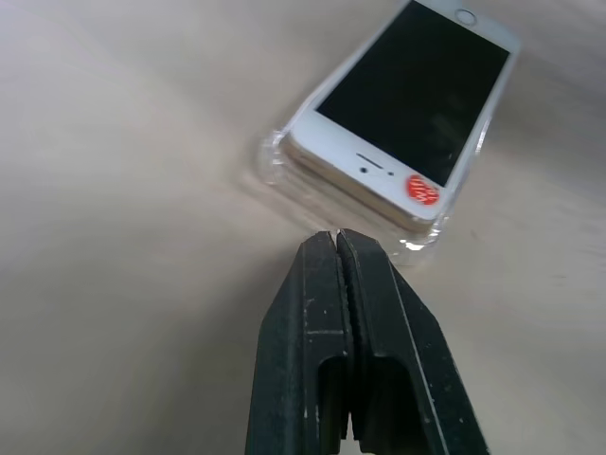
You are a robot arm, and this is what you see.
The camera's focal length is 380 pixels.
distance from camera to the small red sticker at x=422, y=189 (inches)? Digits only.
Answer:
4.5
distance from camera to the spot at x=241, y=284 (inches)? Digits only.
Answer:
3.8
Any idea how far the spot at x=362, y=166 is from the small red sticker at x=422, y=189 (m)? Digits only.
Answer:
0.020
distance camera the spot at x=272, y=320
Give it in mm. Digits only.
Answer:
65
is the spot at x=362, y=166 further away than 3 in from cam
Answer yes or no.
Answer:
yes
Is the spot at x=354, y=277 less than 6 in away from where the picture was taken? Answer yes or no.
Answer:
yes
